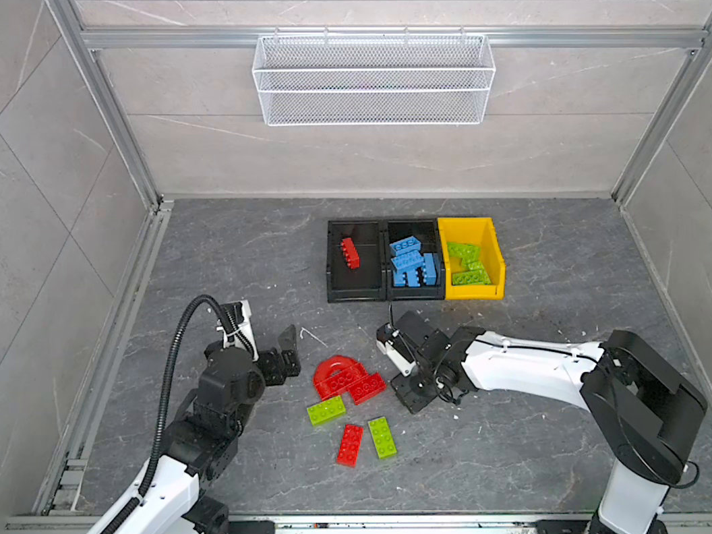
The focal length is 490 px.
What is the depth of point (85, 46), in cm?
93.0
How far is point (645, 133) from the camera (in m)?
1.122
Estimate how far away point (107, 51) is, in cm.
96.3
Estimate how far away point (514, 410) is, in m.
0.890
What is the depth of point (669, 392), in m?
0.494
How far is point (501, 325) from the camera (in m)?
1.008
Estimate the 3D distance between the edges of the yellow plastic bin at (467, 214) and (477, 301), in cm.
19.7
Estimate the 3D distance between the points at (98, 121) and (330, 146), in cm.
50.1
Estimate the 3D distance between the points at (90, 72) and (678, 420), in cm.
110.3
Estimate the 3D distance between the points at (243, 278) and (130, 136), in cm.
41.1
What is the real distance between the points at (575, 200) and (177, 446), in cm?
105.2
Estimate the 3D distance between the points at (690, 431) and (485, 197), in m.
0.810
